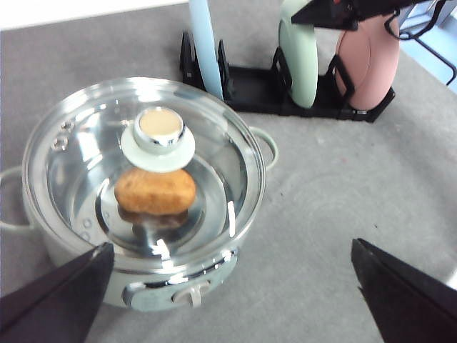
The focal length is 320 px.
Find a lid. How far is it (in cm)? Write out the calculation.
Position in the image: (156, 125)
Opposite edges: (23, 172), (264, 178)
Apparent size = sqrt((264 - 23)^2 + (178 - 172)^2) = 241 px
True size ≈ 24.0 cm
Depth = focal length * true size / apparent size = 320 * 24.0 / 241 = 31.9 cm
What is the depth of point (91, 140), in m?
0.386
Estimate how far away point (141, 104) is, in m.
0.409
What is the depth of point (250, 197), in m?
0.359
